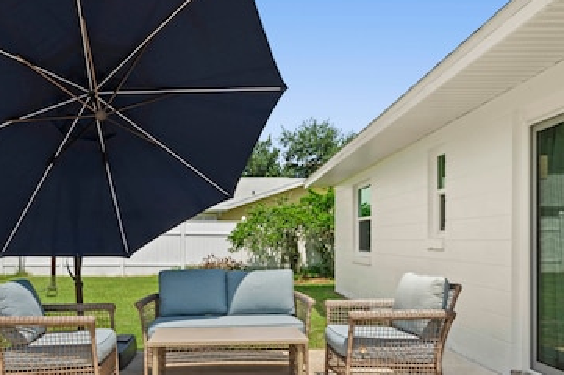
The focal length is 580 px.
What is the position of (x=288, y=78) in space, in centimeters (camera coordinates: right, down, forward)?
(4, -80, 441)

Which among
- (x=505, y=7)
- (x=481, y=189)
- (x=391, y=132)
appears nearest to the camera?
(x=505, y=7)

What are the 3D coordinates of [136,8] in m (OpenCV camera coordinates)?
(-0.95, -1.15, 3.80)

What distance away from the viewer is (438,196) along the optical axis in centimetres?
756

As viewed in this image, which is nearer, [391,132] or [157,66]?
[157,66]

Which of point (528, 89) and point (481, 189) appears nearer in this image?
point (528, 89)

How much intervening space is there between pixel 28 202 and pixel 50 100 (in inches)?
39.2

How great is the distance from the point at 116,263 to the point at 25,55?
13674mm

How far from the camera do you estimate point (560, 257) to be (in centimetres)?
485

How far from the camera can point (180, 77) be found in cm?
431

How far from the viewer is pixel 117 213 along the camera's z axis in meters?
5.26

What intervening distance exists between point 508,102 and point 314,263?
11.8 metres

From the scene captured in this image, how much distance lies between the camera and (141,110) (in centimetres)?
471

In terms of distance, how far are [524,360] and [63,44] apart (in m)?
4.68

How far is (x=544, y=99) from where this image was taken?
505 cm

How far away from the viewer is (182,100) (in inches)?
181

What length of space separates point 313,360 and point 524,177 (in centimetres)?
277

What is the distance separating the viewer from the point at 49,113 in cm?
460

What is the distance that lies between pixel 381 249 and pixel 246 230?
7.10 metres

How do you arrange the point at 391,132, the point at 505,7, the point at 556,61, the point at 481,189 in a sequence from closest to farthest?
the point at 505,7 < the point at 556,61 < the point at 481,189 < the point at 391,132

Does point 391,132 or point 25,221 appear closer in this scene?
point 25,221

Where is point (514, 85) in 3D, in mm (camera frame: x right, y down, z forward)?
(1995, -868, 5240)

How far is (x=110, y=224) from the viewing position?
5.28 metres
